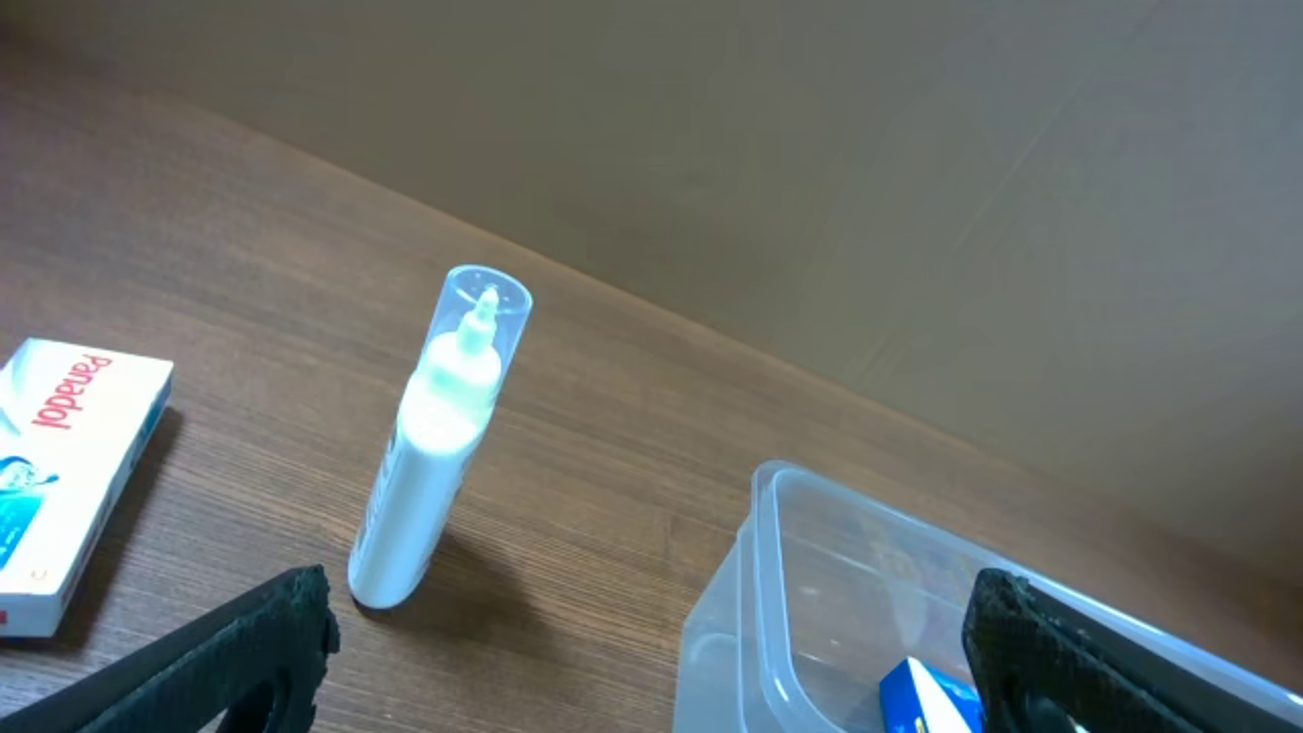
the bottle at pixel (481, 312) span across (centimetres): 3
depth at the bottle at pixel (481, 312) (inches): 9
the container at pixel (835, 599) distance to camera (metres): 0.31
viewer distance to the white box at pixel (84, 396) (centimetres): 25
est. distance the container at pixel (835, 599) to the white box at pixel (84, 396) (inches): 13
